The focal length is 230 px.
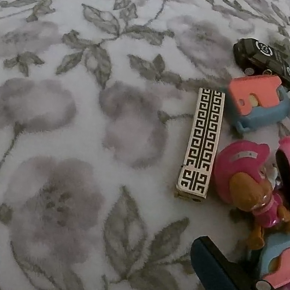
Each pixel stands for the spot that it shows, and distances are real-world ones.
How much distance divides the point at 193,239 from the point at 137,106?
0.10m

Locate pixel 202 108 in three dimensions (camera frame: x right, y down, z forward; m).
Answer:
(0.041, -0.025, 0.155)

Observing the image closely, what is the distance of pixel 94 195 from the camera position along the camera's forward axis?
135mm

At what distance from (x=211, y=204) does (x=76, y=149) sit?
0.10 metres

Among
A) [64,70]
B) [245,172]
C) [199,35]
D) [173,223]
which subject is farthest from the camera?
[199,35]

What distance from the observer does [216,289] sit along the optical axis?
8.1 cm

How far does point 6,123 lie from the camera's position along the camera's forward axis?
14.0 cm

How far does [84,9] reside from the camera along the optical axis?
194 mm

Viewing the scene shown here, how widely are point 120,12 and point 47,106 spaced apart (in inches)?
4.88

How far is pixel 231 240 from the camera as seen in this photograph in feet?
0.46

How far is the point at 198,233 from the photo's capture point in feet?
0.46

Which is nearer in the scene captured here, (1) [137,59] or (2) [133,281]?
(2) [133,281]

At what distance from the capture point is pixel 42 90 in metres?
0.15

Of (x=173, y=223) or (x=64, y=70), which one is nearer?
(x=173, y=223)

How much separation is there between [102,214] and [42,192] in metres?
0.04

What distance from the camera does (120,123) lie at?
15.4 centimetres

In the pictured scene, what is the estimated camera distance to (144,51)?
182 millimetres

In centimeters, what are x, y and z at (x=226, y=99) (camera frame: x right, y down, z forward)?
(6.3, -3.5, 16.5)

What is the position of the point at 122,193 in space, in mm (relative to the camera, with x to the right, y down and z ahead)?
(-14, 30, 138)

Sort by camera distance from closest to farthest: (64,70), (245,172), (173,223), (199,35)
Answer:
(245,172)
(173,223)
(64,70)
(199,35)

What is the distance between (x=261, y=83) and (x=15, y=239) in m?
0.22

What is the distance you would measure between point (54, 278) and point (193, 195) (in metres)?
0.10

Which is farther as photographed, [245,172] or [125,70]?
[125,70]
